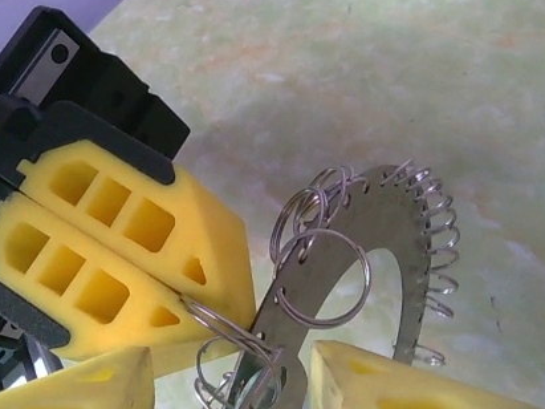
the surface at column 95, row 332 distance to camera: 11.2 centimeters
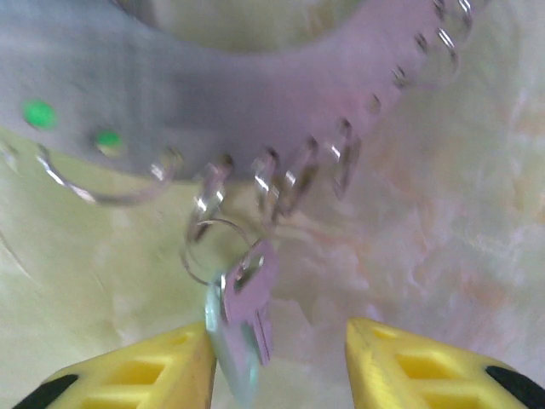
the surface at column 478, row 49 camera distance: 11.6 centimeters
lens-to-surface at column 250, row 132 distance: 8.6 centimeters
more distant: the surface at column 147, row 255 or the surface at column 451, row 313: the surface at column 451, row 313
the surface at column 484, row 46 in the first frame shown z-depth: 35.6 centimeters
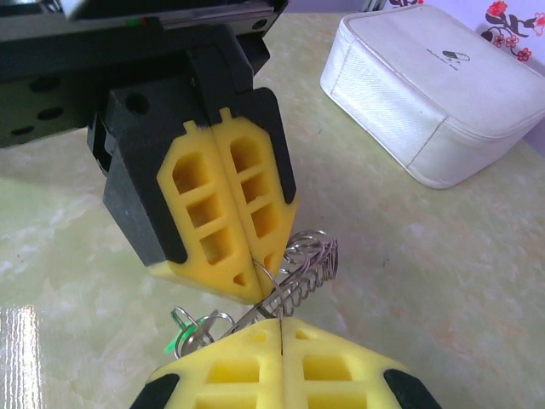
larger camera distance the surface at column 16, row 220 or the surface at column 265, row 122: the surface at column 16, row 220
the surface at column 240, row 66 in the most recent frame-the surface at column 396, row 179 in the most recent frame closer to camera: the surface at column 240, row 66 in the most recent frame
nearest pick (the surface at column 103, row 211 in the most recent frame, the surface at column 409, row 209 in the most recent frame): the surface at column 103, row 211 in the most recent frame
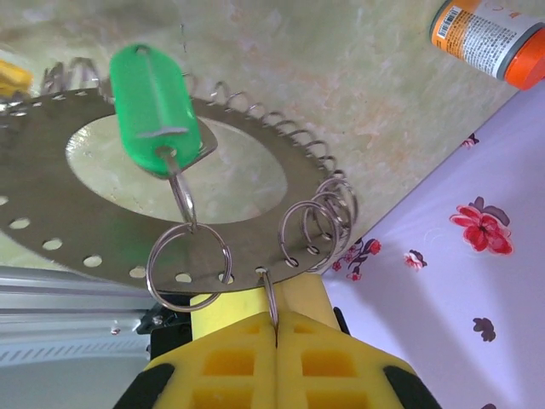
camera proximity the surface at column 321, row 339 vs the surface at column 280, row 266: the surface at column 321, row 339
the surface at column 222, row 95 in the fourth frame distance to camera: 26.3 centimeters
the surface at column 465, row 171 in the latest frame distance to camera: 67.7 centimeters
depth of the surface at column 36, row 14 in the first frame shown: 14.6 centimeters
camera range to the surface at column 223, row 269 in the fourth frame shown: 10.2 centimeters
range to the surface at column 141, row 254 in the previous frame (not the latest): 11.2 centimeters
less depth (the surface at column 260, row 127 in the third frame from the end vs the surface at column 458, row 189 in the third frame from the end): the surface at column 260, row 127 in the third frame from the end
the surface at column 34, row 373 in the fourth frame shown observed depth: 38.7 centimeters
